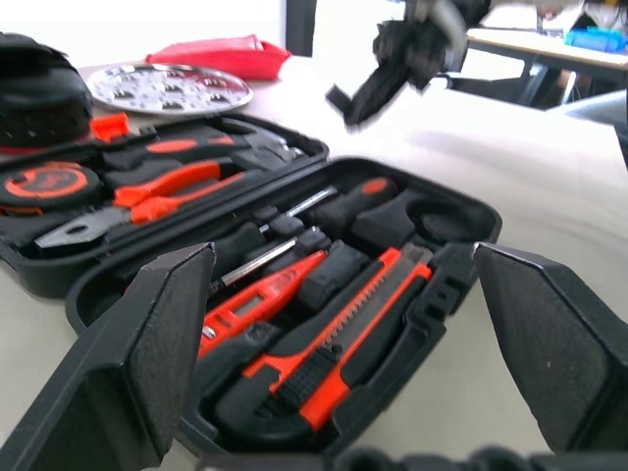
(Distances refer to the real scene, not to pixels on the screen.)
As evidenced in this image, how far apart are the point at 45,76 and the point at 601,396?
42.5 cm

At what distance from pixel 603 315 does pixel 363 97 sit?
271 mm

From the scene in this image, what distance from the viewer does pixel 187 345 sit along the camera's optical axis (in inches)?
3.25

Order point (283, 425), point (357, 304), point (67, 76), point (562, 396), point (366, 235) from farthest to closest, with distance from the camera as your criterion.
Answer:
point (67, 76), point (366, 235), point (357, 304), point (283, 425), point (562, 396)

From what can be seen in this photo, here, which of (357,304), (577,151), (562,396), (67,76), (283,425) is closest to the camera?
(562,396)

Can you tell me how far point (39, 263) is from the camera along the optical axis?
189mm

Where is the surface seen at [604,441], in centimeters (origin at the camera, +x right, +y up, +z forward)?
(4.7, -3.3, 6.1)

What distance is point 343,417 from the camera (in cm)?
14.0

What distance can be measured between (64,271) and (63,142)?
0.204 metres

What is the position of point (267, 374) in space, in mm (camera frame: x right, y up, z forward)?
(-18, -55, 154)

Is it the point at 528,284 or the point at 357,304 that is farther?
the point at 357,304

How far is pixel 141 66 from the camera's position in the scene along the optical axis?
56.0cm

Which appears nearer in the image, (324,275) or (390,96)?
(324,275)

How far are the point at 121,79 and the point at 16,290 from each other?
1.252ft

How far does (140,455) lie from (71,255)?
180 millimetres

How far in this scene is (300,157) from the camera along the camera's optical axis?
1.062 feet

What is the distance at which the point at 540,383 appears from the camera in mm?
74

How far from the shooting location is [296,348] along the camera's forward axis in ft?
0.545

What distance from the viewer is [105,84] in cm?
47.5

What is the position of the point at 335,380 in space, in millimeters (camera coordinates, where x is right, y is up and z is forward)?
(9, -58, 155)

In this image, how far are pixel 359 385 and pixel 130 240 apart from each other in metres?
0.138

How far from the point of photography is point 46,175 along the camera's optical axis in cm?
25.9

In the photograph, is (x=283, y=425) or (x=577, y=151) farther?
(x=577, y=151)
